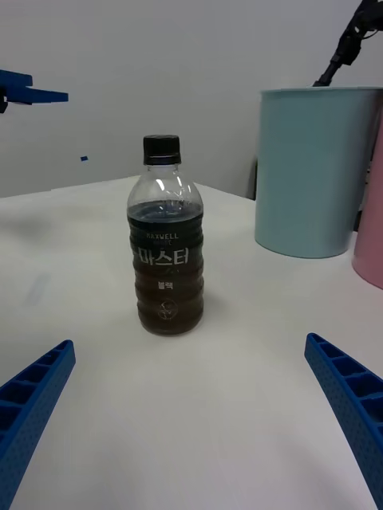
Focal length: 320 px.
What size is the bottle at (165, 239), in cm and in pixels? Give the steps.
True size ≈ 18.1 cm
Edges: (164, 135), (166, 334)
Size in the image = √((166 − 164)² + (334 − 135)²) = 199 px
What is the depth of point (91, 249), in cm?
50.1
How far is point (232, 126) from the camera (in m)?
1.779
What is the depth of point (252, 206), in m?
0.683
